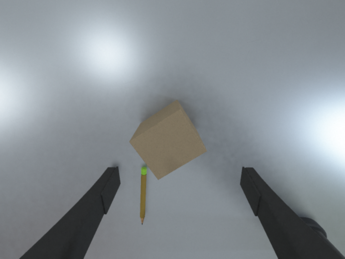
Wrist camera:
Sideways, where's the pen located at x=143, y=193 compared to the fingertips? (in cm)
Roughly 6.4 cm to the left for the pen located at x=143, y=193.
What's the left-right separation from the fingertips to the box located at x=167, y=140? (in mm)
About 14 mm to the left, I think.
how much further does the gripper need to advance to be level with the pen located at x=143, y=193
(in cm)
Still 15.0 cm.
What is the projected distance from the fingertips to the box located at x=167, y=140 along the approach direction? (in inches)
3.2 in or so.
